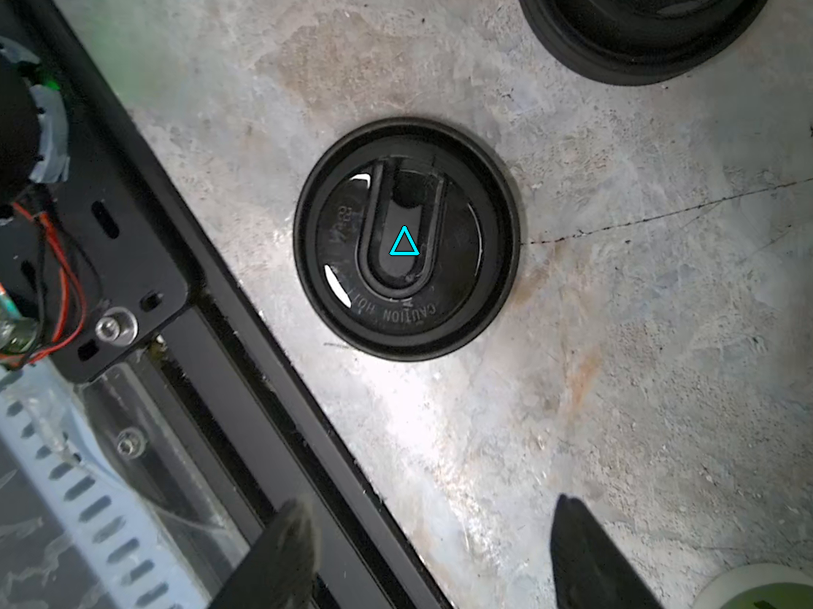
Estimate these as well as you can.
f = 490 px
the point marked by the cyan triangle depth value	17.7 cm
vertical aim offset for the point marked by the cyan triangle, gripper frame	up 1.0 cm
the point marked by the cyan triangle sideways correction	left 0.7 cm
